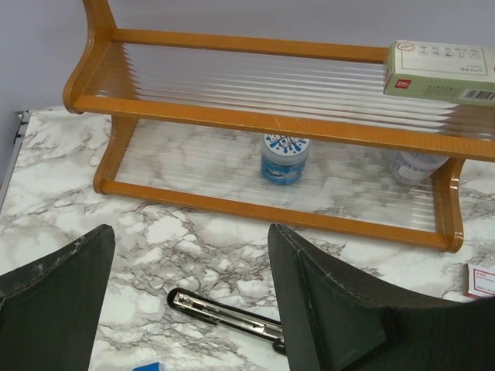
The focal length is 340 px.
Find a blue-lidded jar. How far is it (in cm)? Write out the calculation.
Pixel: (284, 150)
Opposite edges: (261, 157), (305, 163)
Size in pixels = sqrt((305 - 261)**2 + (163 - 157)**2) = 44 px
Physical size ~ 5.8 cm
Distance = focal length * physical size / size in pixels = 340 * 5.8 / 44 = 44.8 cm
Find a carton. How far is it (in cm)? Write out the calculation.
Pixel: (457, 73)
Opposite edges: (448, 101), (452, 45)
Size in pixels = sqrt((452 - 448)**2 + (101 - 45)**2) = 56 px
Physical size ~ 5.9 cm
Distance = focal length * physical size / size in pixels = 340 * 5.9 / 56 = 35.8 cm
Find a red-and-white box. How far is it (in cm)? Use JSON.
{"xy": [489, 282], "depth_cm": 39.9}
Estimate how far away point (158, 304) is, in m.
0.431
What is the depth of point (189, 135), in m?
0.558
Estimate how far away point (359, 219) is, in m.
0.458
